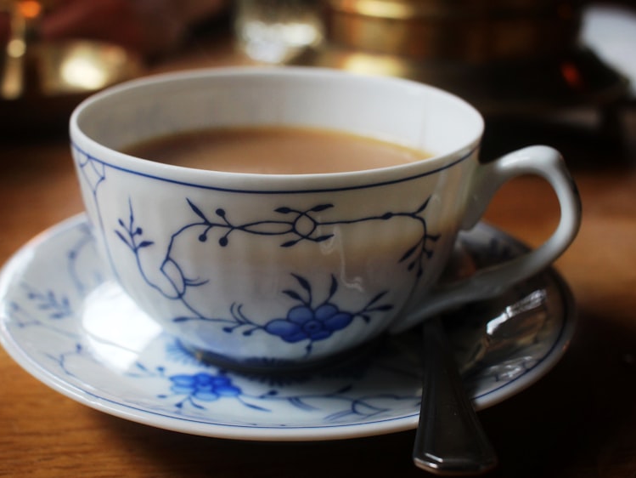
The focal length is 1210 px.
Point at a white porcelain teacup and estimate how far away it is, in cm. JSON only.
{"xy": [295, 224], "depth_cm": 28.7}
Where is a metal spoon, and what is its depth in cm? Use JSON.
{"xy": [447, 409], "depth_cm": 28.1}
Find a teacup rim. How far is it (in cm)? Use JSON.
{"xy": [269, 178], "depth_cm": 28.1}
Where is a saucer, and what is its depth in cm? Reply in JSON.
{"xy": [257, 406], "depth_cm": 30.4}
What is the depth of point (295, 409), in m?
0.305
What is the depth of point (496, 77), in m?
0.469
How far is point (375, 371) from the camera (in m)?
0.320
